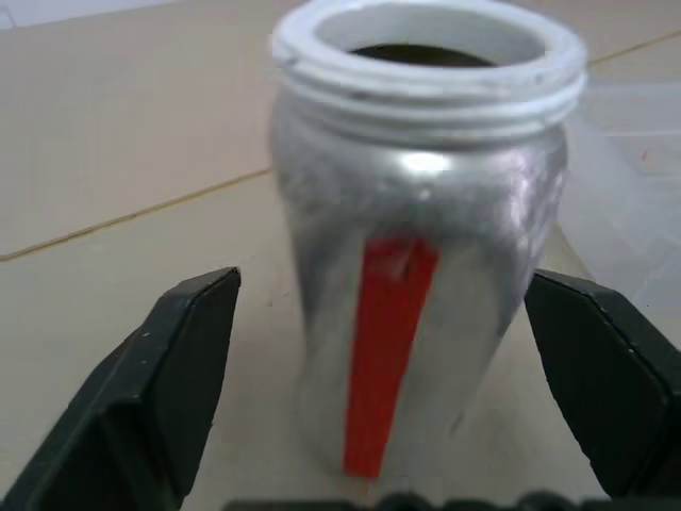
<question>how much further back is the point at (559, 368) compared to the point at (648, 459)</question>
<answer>22 mm</answer>
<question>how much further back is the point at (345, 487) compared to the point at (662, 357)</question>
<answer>43 mm</answer>
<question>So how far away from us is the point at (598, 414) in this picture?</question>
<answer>71 mm</answer>
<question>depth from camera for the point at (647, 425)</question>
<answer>61 mm</answer>
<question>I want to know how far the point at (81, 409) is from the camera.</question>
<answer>57 mm</answer>
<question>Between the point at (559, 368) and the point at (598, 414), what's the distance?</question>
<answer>13 mm</answer>
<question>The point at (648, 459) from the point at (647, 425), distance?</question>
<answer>6 mm</answer>
